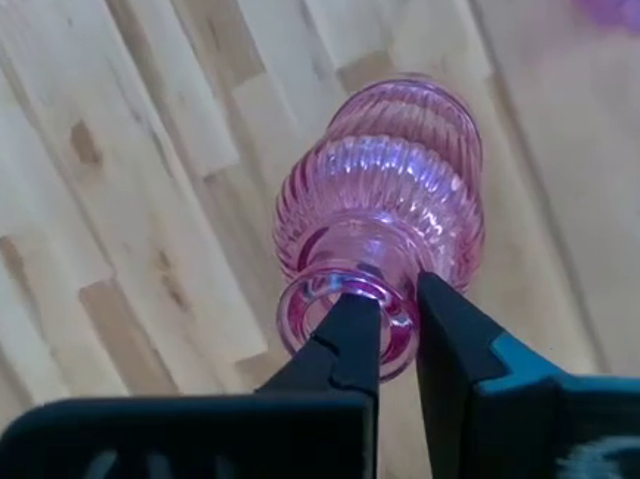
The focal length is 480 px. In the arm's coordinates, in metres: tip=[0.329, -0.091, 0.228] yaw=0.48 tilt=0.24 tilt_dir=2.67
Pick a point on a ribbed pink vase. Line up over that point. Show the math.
Ribbed pink vase: at (386, 215)
Where the gripper would land: (410, 188)
Error right in the image ≈ -0.002 m
Error up in the image ≈ 0.017 m, ignoring height (the point only appears below the landing spot because of the viewpoint)
Image right, in the arm's axes = (cos(yaw), sin(yaw)) = (cos(0.48), sin(0.48)) = (0.887, 0.462)
Image up, in the arm's axes = (-sin(yaw), cos(yaw)) = (-0.462, 0.887)
Move = error right × image right + error up × image up = -0.002 × (0.887, 0.462) + 0.017 × (-0.462, 0.887) = (-0.010, 0.014) m
Target = tip + move = (0.329, -0.091) + (-0.010, 0.014) = (0.319, -0.077) m
Length of the move = √((-0.010)² + 0.014²) = 0.017 m
Lined up to begin with (within 0.02 m)? 0.017 < 0.02, so yes
